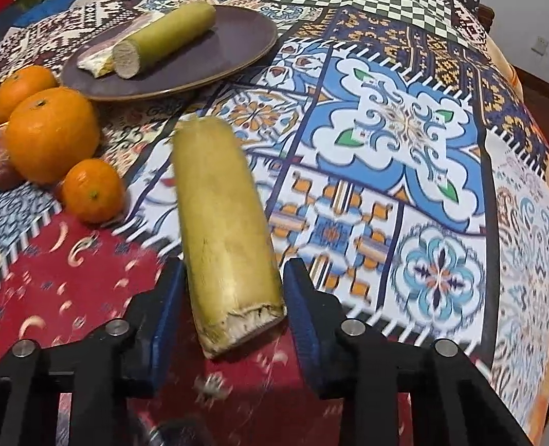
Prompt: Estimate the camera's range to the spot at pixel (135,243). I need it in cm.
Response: about 14.6 centimetres

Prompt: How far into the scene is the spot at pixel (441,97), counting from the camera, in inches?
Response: about 8.8 inches

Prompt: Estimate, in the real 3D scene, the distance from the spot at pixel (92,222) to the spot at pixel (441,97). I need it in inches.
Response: about 10.6 inches

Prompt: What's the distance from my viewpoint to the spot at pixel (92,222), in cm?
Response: about 15.1 centimetres

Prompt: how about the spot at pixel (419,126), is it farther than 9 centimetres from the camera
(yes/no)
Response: yes

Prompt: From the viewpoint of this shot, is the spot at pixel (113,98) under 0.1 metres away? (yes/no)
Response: no

